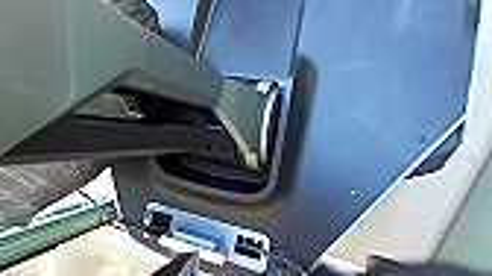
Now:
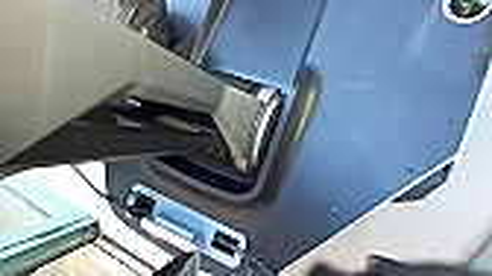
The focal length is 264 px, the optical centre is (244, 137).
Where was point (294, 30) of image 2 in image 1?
[280, 26]
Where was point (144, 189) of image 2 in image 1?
[159, 206]
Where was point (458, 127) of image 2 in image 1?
[461, 85]
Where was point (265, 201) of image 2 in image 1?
[281, 196]
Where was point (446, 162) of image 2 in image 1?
[457, 124]
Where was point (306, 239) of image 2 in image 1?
[330, 227]
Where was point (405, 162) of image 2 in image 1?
[415, 132]
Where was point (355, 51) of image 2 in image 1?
[344, 33]
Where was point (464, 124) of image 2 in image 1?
[466, 83]
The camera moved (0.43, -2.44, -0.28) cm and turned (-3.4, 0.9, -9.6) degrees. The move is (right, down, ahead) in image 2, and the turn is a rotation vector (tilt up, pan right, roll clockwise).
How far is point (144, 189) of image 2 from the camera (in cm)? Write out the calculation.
In image 1: (159, 206)
Lens distortion: small
With the camera's turn undone = (159, 206) rotated by (3.4, -0.9, 9.6) degrees = (146, 175)
Parallax in y = 175 - 189 = -14 px
Pixels from centre = 175 - 137 = 38 px
Depth = (focal length * move down - pixels from centre * move ahead) / parallax = (264 * (-2.44) - 38 * (-0.28)) / (-14) = (-644.16 - (-10.64)) / (-14) = -633.52 / (-14) = 45.3 cm
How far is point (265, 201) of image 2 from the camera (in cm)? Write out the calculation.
In image 1: (281, 196)
Lens distortion: small
With the camera's turn undone = (281, 196) rotated by (3.4, -0.9, 9.6) degrees = (267, 185)
Parallax in y = 185 - 201 = -16 px
Pixels from centre = 185 - 137 = 48 px
Depth = (focal length * move down - pixels from centre * move ahead) / parallax = (264 * (-2.44) - 48 * (-0.28)) / (-16) = (-644.16 - (-13.44)) / (-16) = -630.72 / (-16) = 39.4 cm
